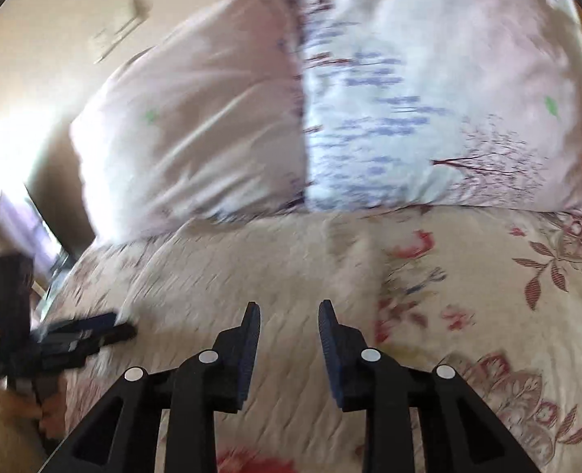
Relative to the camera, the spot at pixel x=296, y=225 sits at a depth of 24.4 centimetres.
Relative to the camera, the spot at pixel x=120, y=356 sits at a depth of 18.4 centimetres.
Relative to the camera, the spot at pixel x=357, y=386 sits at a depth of 6.9 centimetres.
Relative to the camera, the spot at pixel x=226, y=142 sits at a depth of 30.8 centimetres.
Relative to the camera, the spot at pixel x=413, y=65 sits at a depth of 19.4 centimetres.
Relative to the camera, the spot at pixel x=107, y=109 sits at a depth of 29.7 centimetres.
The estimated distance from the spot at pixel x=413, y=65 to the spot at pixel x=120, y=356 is 41.9 centimetres.
